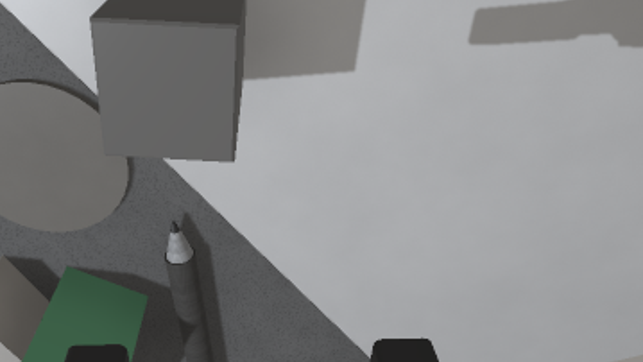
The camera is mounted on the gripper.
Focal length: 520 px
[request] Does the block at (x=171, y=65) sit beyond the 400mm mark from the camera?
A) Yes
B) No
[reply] B)
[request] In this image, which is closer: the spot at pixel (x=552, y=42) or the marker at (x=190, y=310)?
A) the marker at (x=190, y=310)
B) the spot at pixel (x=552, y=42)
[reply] B)
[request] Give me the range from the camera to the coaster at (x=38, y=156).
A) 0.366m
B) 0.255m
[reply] B)
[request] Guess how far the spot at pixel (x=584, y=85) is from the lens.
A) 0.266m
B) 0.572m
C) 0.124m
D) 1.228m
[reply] A)
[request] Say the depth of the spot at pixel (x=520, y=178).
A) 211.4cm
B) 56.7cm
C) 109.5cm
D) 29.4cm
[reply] D)
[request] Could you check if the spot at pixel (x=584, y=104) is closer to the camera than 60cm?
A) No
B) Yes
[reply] B)
